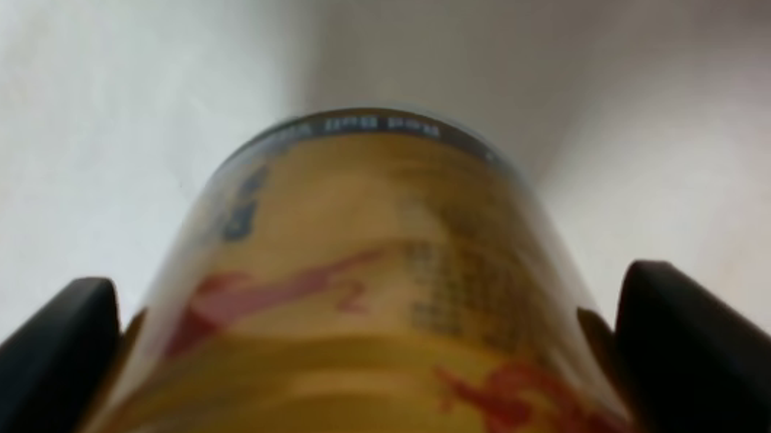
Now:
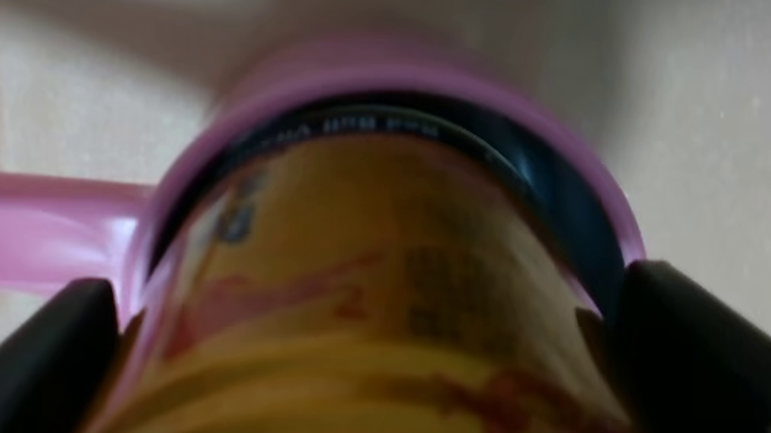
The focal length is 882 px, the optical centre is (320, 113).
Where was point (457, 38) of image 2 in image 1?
out of view
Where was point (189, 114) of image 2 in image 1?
out of view
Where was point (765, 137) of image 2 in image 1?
out of view
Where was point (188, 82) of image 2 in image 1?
out of view
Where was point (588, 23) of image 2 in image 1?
out of view
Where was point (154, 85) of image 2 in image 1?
out of view
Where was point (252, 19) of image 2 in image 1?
out of view
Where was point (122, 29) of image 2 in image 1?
out of view
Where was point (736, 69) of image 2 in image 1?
out of view
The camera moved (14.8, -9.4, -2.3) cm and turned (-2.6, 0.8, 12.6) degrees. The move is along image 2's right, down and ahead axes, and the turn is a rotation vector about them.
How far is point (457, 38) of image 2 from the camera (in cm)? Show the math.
In image 1: out of view, so can't triangulate
Depth by eye ~ 18.9 cm
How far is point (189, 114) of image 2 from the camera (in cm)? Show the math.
In image 1: out of view, so can't triangulate
Depth by eye ~ 19.4 cm
